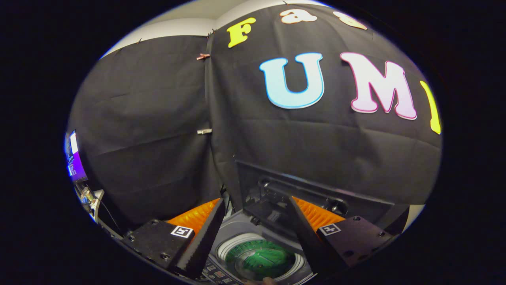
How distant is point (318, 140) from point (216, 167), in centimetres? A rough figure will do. 78 cm
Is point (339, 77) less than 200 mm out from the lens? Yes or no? no
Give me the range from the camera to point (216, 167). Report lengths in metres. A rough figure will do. 0.99 m
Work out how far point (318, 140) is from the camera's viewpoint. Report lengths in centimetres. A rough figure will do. 53 cm
